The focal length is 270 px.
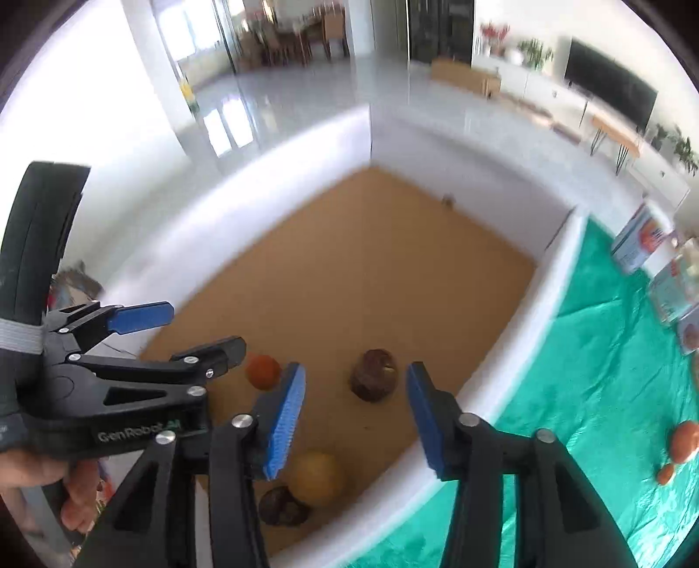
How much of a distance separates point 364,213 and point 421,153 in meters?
0.11

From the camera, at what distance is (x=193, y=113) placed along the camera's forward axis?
2.13m

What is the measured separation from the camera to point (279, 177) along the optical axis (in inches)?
11.24

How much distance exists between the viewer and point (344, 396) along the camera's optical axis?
0.22 m

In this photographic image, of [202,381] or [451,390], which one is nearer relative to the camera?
[202,381]

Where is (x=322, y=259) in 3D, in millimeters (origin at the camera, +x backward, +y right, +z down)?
(-295, -35, -45)

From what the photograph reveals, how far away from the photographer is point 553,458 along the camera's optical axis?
0.05 meters

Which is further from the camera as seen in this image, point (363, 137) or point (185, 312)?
point (363, 137)

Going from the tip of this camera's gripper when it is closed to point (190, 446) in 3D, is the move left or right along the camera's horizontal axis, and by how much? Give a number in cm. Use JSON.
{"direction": "left", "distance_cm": 5.4}

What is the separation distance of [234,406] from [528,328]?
249 mm

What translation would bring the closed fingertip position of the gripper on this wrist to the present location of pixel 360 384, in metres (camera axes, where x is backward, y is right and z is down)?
(-0.080, 0.005, 0.031)

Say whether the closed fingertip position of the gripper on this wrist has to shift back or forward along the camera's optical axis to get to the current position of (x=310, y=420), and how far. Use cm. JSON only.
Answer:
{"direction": "forward", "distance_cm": 8.6}

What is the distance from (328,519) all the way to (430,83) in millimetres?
2927

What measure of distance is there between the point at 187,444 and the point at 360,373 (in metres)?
0.16

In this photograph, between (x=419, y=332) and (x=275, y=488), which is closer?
(x=275, y=488)

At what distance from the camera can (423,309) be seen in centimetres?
25.6

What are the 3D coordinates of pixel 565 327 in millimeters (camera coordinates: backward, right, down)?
(-231, 237, 31)

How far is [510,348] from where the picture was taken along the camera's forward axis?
0.448ft

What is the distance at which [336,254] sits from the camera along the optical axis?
29.7 centimetres

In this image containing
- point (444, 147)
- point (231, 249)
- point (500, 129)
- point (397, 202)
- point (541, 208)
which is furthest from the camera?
point (500, 129)

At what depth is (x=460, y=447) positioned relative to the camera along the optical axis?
68mm

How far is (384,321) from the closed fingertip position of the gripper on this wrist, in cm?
12.9

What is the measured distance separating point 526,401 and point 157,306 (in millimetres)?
328

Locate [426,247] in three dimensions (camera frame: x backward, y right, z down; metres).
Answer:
(-0.291, 0.081, -0.059)

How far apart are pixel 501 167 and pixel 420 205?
0.398 ft

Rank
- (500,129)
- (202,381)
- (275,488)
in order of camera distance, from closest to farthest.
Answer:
(202,381), (275,488), (500,129)

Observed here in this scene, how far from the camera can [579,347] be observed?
0.22 metres
